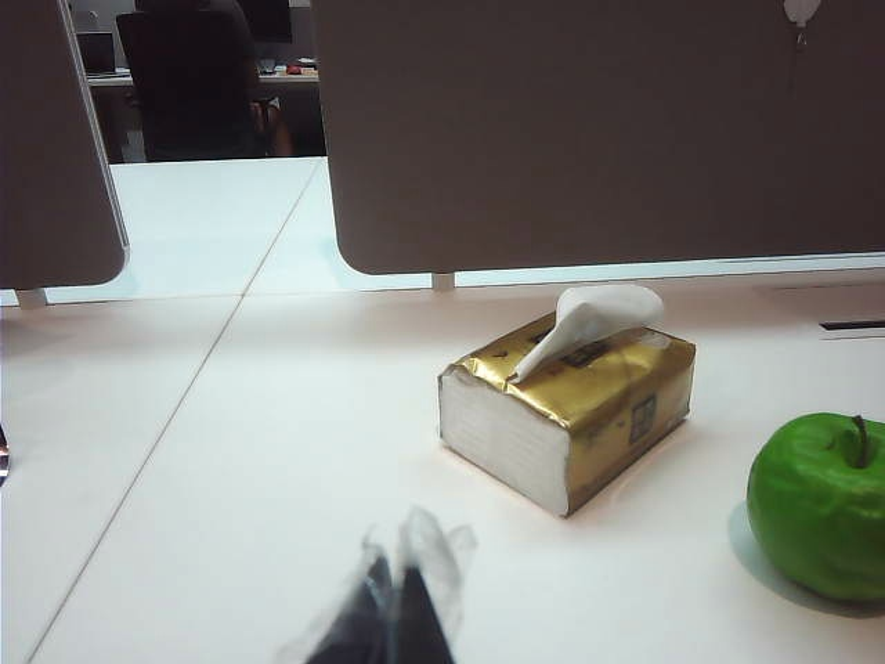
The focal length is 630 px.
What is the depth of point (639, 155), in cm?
57.9
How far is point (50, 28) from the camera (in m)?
0.499
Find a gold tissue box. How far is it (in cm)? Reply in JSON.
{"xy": [557, 435], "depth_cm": 32.2}
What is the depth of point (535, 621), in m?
0.282
